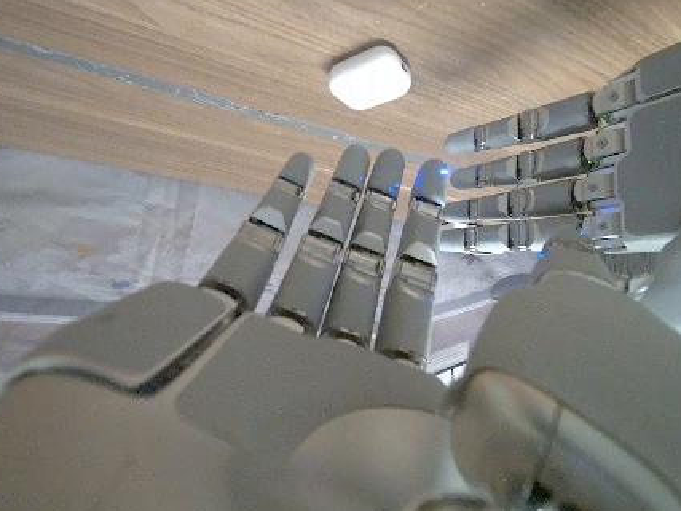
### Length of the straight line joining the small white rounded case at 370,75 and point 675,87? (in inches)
~6.8 inches

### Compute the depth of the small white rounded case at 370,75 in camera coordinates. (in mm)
~253 millimetres

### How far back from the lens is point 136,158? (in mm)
~496 millimetres

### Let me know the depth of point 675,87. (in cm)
~15.1 centimetres

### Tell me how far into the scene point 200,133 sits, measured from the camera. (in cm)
~40.5 centimetres

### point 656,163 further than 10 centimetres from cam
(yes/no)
Yes

